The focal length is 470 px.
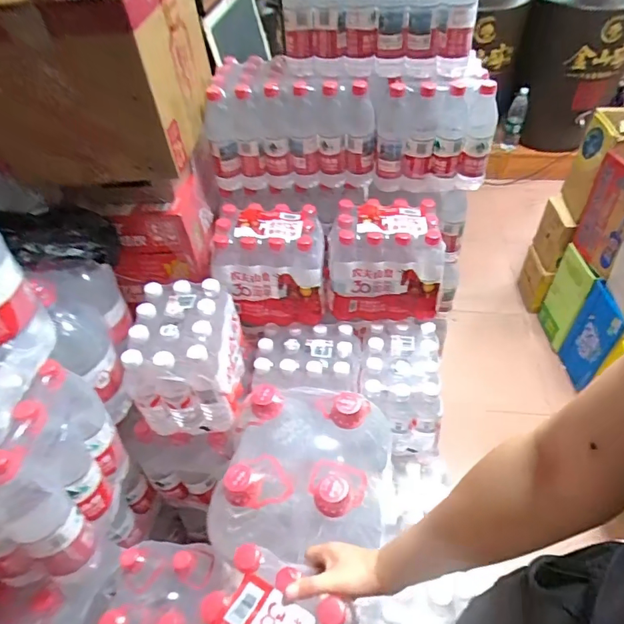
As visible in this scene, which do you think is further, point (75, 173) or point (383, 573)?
point (75, 173)

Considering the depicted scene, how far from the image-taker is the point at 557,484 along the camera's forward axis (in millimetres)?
386

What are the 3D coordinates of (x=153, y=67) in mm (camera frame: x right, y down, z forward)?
(-294, -453, 875)

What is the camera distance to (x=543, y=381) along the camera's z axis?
187.8 centimetres

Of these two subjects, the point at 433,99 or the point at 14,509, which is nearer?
the point at 14,509

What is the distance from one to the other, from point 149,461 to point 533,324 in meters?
1.605

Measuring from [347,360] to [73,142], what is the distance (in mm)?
684

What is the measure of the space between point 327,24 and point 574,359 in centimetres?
141.9

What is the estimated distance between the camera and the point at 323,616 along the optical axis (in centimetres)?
52.4

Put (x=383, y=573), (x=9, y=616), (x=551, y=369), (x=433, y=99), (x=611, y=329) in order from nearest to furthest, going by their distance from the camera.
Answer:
(x=383, y=573), (x=9, y=616), (x=433, y=99), (x=611, y=329), (x=551, y=369)

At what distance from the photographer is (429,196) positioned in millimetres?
1080

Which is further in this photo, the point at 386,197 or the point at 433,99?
the point at 386,197

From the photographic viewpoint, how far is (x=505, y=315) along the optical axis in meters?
1.969

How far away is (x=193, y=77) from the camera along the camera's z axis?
3.131ft

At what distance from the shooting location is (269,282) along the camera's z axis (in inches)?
40.99

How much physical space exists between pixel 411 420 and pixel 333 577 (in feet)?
1.674

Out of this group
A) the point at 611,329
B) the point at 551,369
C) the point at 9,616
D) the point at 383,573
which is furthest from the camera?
the point at 551,369

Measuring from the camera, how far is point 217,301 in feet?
3.144

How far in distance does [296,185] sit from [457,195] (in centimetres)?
38.6

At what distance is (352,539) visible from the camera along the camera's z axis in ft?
3.279

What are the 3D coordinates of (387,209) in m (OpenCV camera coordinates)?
(0.168, -0.228, 1.040)

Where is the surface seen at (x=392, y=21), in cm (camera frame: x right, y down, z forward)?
(15.5, -55.9, 90.5)

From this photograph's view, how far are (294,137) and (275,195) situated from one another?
0.507ft
